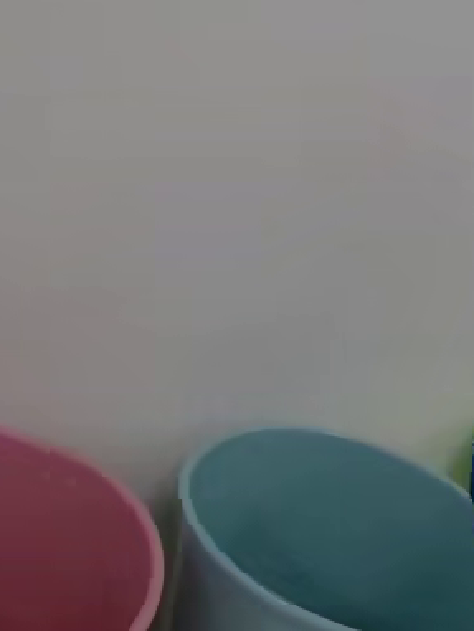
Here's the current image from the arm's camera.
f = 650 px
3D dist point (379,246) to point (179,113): 14 cm
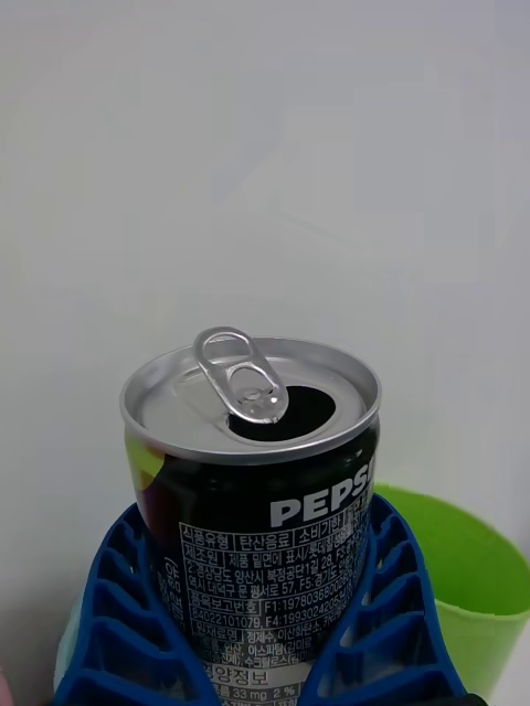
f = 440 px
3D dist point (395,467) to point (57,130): 40 cm
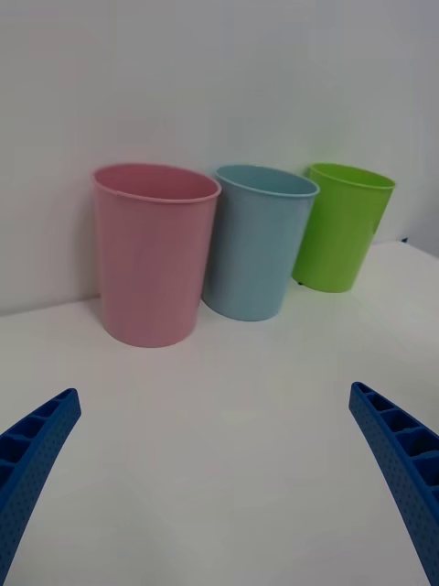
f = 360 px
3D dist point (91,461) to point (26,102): 41 cm
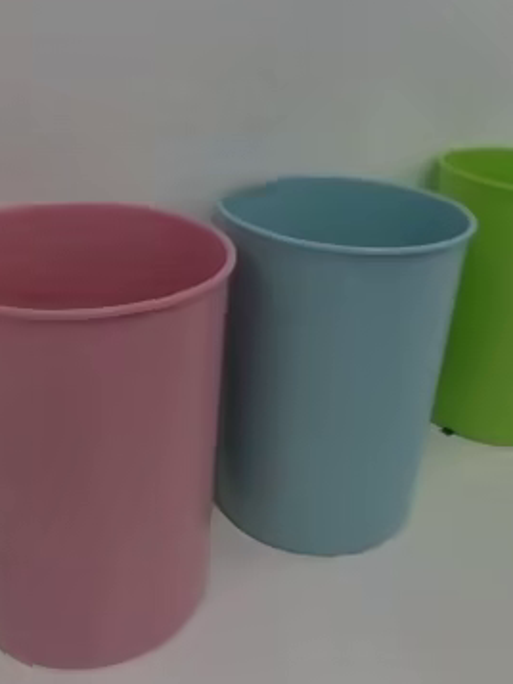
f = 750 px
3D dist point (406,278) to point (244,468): 18 cm
